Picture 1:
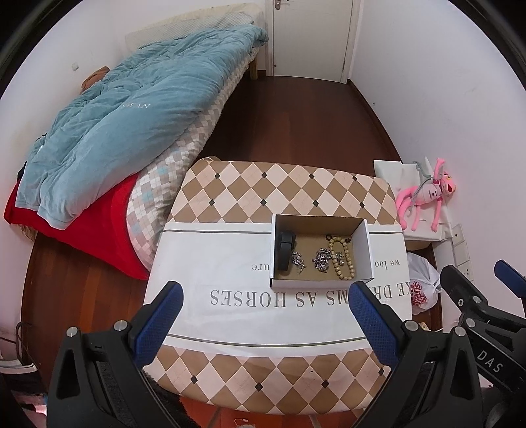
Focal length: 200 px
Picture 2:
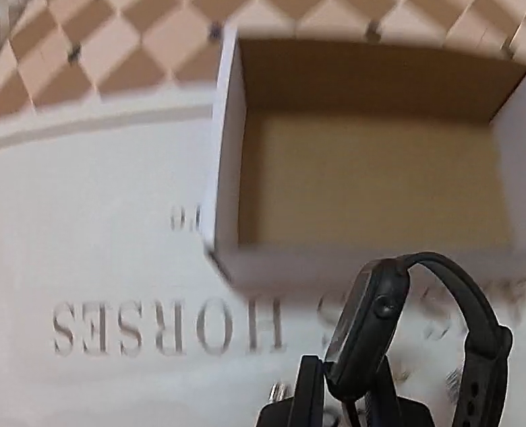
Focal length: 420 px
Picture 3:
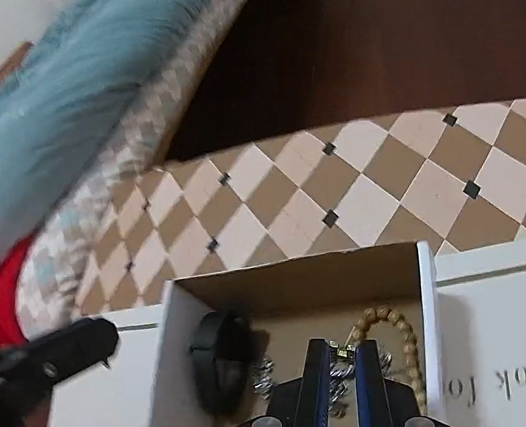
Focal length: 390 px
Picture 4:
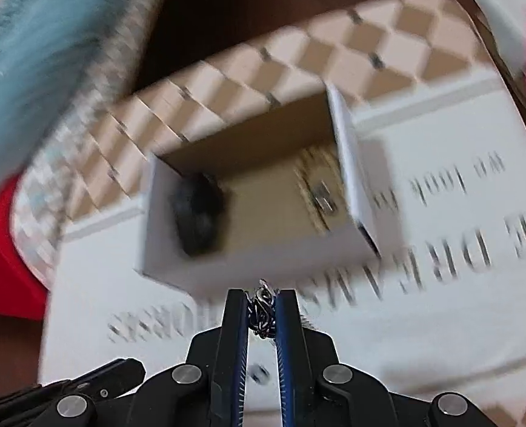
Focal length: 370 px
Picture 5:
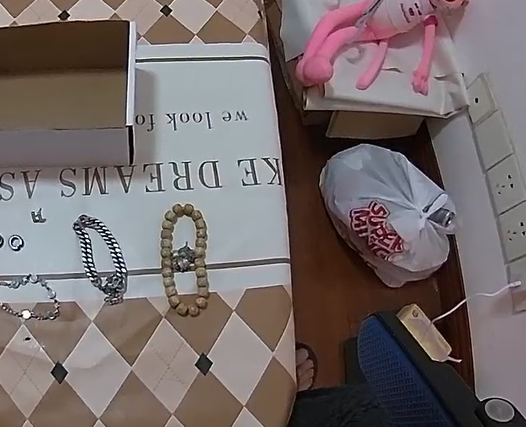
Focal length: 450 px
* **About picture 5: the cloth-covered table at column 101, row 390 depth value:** 33cm.
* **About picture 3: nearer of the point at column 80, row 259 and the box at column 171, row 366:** The box at column 171, row 366.
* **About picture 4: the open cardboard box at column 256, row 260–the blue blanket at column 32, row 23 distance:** 71cm.
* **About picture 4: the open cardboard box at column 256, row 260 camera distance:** 26cm.
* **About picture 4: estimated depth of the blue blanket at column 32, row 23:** 59cm.
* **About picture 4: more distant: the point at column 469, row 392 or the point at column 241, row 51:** The point at column 241, row 51.
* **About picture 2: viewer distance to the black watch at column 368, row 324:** 10cm.
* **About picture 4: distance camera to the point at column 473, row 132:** 27cm.
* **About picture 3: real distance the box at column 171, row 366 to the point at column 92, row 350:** 12cm.
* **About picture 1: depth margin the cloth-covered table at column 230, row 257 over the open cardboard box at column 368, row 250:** 7cm.
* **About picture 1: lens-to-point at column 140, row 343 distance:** 6cm.
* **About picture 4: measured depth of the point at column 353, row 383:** 7cm.
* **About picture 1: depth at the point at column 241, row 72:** 100cm.
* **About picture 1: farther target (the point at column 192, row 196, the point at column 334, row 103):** The point at column 334, row 103.
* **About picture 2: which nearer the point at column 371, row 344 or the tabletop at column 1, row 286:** The point at column 371, row 344.
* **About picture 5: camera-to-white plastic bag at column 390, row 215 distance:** 77cm.
